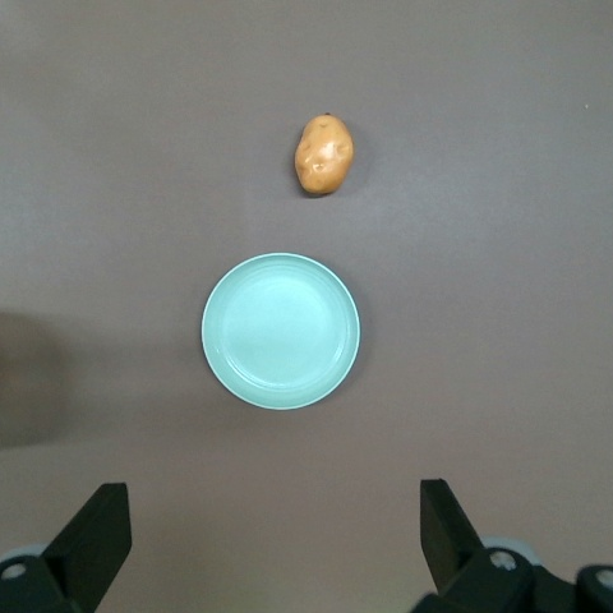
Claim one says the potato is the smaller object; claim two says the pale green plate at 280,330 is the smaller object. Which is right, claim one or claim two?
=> Claim one
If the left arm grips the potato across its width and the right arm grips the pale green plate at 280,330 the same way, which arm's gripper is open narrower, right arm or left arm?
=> Left arm
